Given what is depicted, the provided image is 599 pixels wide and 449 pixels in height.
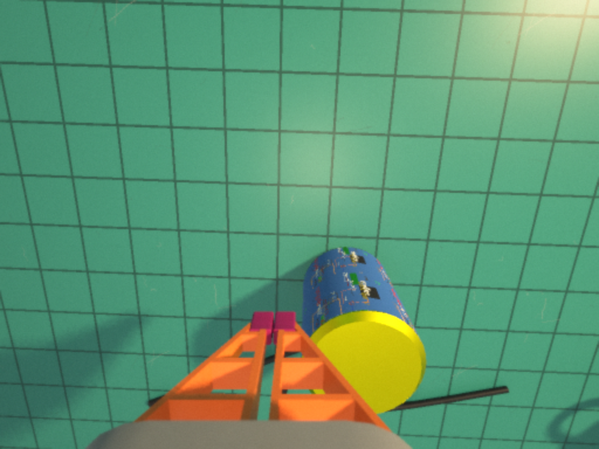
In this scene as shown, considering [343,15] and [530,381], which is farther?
[530,381]

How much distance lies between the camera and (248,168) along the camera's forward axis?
0.278 m

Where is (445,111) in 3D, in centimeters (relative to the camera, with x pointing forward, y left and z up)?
(26.1, -11.1, 8.6)

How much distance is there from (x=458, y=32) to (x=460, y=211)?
0.438 feet

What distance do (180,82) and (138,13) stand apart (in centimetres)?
5.3

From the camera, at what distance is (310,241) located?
0.294 m

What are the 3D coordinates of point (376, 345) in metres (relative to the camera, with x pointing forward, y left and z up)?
(0.195, -0.043, -0.069)

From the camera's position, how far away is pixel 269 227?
29.2cm

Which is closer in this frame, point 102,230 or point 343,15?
point 343,15

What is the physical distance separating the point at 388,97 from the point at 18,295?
1.209 feet

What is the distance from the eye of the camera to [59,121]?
0.270m

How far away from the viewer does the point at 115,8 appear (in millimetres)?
247

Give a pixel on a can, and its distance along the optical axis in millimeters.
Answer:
(363, 326), 192 millimeters

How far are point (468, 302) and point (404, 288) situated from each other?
0.060 meters

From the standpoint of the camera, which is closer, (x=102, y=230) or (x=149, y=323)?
(x=102, y=230)

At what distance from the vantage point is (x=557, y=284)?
30.1 cm

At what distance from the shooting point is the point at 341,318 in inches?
7.62

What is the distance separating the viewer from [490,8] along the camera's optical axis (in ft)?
0.791
